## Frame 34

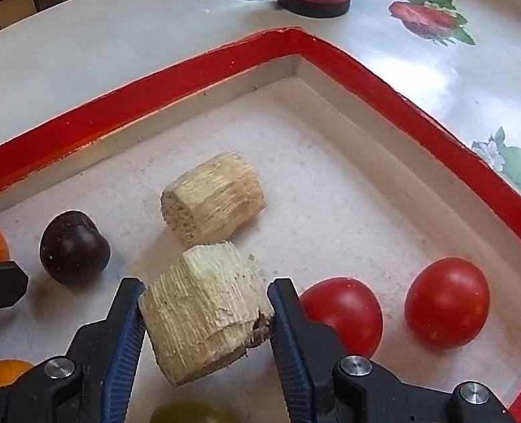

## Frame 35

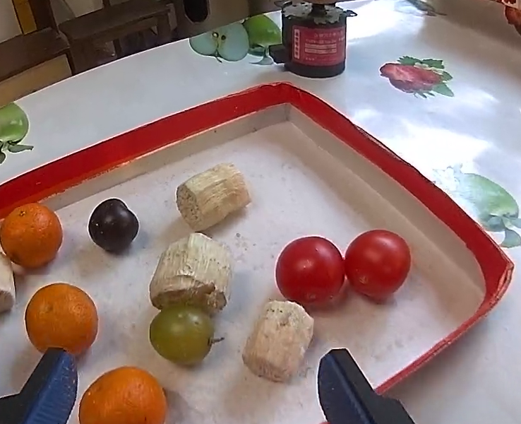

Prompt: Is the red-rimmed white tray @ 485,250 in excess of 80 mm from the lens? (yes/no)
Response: Yes.

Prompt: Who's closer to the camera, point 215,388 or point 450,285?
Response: Point 215,388.

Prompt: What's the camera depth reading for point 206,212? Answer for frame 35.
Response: 225 mm.

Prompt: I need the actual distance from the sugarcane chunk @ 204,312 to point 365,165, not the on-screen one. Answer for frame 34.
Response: 118 mm.

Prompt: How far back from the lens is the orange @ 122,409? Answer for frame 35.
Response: 137 mm.

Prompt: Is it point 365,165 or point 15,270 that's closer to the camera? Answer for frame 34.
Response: Point 15,270.

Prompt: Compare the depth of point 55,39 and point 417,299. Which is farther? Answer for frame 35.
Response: Point 55,39.

